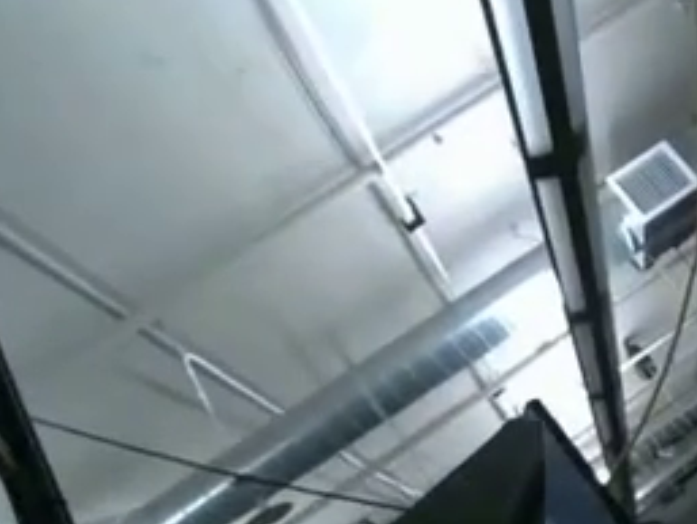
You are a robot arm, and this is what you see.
> does the spot at pixel 315,319 sit further than 2m away from the lens
True or false?
true
> does the spot at pixel 85,343 sit further than 8m away from the lens
True or false?
false
> does the spot at pixel 451,169 sit further than 7.1m away from the lens
True or false?
false
> does the spot at pixel 14,126 sit further than 1.5m away from the lens
True or false?
true
> does the spot at pixel 248,340 sit further than 8m away from the lens
True or false?
false
> does the spot at pixel 155,424 sit further than 10m away from the lens
True or false?
false
> Quick one: depth of the spot at pixel 158,248? Measure in meters.
3.4m
> In three-dimensional space, how far apart are the spot at pixel 315,319 and the spot at pixel 158,248? Measure in meters.
1.0m
